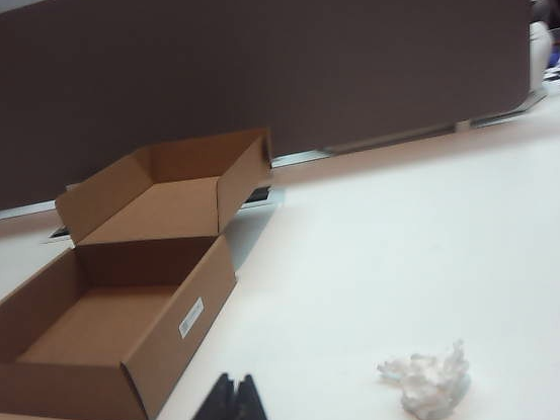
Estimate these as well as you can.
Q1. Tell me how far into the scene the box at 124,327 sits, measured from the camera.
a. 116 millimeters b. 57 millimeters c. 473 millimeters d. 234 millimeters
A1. c

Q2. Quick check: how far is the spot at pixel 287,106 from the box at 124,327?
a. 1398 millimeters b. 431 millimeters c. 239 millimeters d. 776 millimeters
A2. b

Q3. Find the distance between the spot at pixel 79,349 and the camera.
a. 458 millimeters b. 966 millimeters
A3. a

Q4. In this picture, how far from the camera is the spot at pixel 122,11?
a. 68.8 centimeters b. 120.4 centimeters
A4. a

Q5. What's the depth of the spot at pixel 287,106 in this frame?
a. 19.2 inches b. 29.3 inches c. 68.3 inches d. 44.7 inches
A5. b

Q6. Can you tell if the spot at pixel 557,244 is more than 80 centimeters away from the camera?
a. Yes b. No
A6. b

